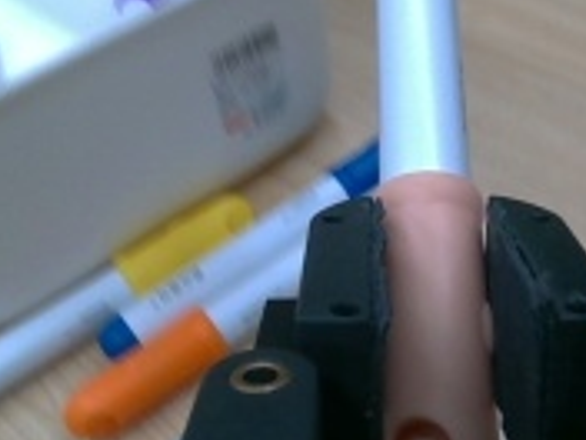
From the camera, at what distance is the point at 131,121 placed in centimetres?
20.9

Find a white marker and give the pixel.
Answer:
[421, 21]

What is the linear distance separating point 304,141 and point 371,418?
212 millimetres

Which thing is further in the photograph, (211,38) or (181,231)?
(181,231)

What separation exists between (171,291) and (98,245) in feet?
0.090

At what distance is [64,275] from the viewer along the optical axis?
230 mm

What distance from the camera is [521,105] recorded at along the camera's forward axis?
27.5cm

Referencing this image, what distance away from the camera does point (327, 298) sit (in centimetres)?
7.4

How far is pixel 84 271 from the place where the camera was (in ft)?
0.766

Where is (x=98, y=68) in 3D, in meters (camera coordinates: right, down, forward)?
(-0.049, -0.039, 0.191)

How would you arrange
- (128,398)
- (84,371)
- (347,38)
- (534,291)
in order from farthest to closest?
1. (347,38)
2. (84,371)
3. (128,398)
4. (534,291)

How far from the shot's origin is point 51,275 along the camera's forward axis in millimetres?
227

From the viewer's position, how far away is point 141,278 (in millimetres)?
231

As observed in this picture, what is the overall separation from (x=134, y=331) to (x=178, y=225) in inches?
1.52

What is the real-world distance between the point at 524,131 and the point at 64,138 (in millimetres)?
162

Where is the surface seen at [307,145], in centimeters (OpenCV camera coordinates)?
(0.6, -2.9, 27.8)

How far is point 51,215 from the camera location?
212 mm

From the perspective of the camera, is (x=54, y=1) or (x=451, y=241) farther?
(x=54, y=1)
